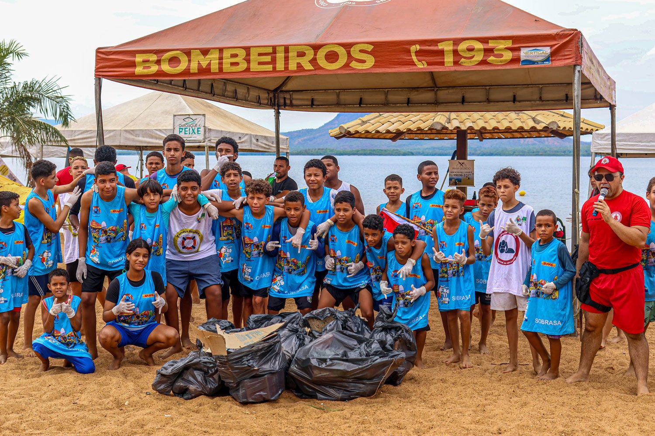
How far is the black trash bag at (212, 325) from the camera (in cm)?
491.0
